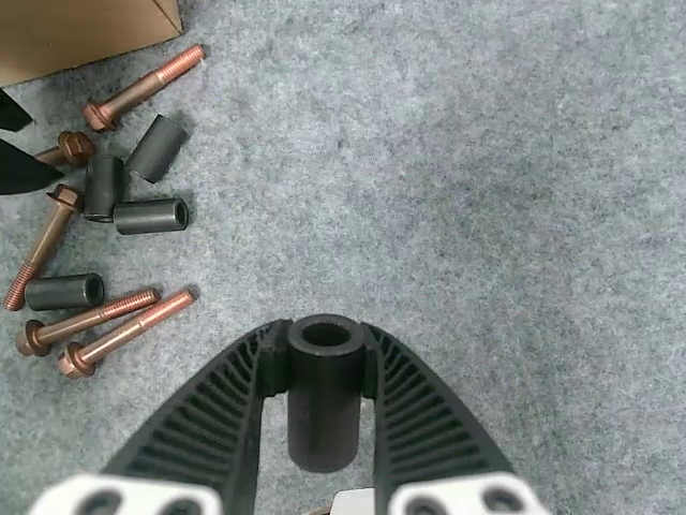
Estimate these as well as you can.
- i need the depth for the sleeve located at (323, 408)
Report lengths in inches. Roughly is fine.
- The sleeve located at (323, 408) sits about 5 inches away.
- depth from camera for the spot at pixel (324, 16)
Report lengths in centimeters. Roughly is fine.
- Its depth is about 27 centimeters.
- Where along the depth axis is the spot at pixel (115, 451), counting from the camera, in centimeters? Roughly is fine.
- About 26 centimeters from the camera.
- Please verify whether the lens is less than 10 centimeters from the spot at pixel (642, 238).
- No.
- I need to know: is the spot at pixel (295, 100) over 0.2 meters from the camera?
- Yes.
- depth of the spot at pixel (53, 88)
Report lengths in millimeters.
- It's about 283 millimeters away.
